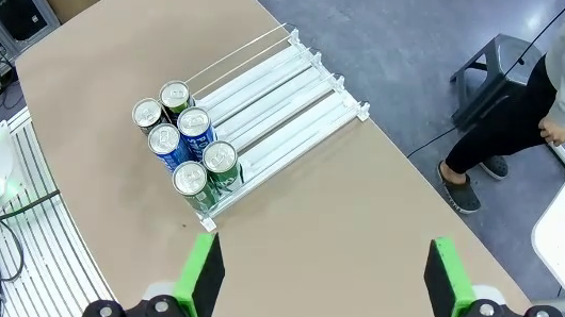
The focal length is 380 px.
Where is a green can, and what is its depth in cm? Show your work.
Location: (220, 157)
Opposite edges: (208, 171), (238, 161)
Span in pixels = sqrt((238 - 208)^2 + (171 - 161)^2) = 32 px
Actual span: about 4.6 cm
Distance from the camera = focal length * actual span / span in pixels = 380 * 4.6 / 32 = 54.6 cm
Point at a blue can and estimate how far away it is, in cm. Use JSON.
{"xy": [194, 123], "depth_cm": 57.2}
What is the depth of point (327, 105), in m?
0.759
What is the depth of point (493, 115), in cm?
117.4
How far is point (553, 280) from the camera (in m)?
1.557
